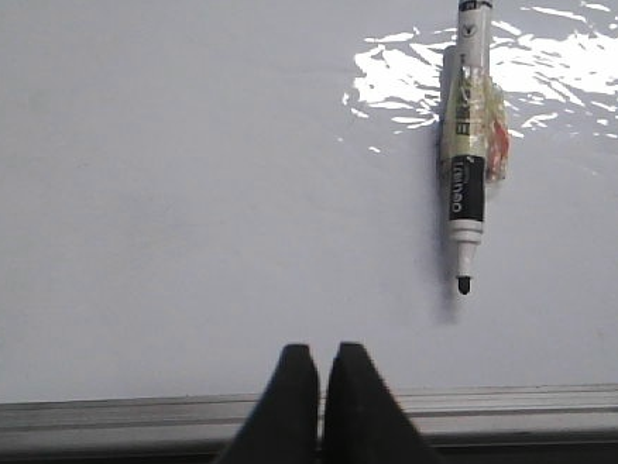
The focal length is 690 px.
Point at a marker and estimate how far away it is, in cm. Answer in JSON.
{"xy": [464, 131], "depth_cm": 29.5}
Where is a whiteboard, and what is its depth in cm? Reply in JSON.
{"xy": [154, 100], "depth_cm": 32.9}
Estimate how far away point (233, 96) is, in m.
0.329
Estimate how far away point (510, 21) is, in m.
0.342
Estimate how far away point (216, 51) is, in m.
0.337
